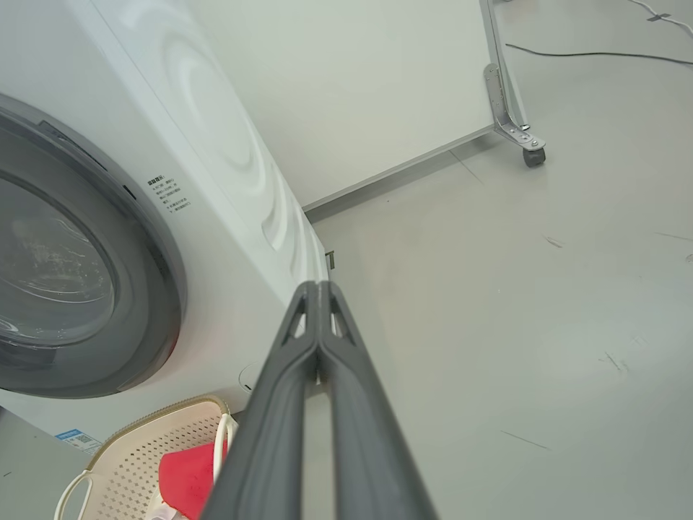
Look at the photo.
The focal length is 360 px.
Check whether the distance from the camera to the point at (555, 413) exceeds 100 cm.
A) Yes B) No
B
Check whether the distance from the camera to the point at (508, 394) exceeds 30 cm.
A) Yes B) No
A
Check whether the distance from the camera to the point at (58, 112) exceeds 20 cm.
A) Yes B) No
A
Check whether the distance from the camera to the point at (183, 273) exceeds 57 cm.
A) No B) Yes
A
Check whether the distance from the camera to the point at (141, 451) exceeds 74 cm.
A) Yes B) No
B
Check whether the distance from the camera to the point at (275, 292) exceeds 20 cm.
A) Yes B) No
A
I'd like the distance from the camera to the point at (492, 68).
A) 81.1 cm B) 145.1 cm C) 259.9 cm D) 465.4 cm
A
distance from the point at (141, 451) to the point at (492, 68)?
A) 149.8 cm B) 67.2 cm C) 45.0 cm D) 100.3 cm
D
